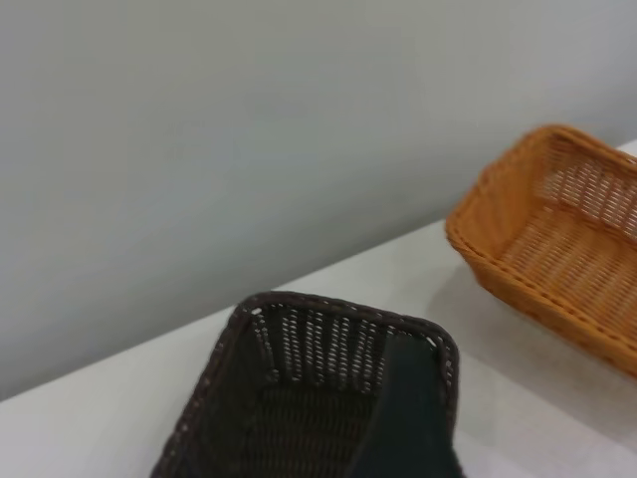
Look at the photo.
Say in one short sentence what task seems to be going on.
The gripper seems to be positioned near a basket, but the exact task isn't clear.
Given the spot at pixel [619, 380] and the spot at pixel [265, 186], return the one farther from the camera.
The spot at pixel [265, 186] is the farther one.
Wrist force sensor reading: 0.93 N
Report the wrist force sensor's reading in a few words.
0.93 N
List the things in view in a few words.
Two baskets, a white surface, a grey wall, a dark blurry shape
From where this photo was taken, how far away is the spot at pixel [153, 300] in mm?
I'd estimate 722 mm.
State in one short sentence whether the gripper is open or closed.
It isn't clear from this view whether the gripper is open or closed.
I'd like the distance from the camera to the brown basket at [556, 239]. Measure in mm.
The depth is 695 mm.
